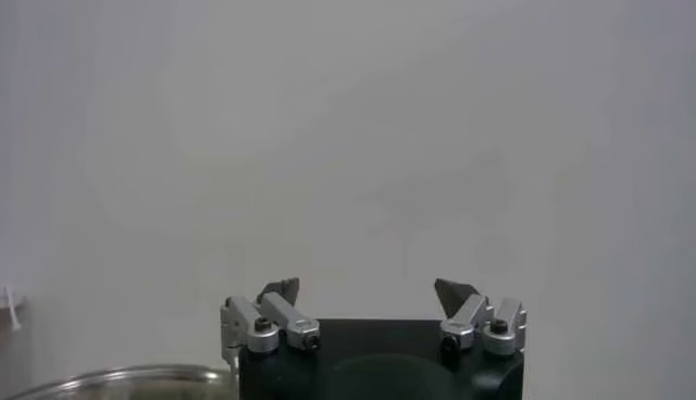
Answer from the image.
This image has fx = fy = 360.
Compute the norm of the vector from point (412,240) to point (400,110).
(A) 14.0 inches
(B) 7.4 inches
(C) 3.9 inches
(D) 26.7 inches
B
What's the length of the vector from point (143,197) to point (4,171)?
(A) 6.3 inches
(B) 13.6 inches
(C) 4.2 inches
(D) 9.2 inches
B
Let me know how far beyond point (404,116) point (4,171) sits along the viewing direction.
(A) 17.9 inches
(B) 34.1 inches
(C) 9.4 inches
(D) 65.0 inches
C
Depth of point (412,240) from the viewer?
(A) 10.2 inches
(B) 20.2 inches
B
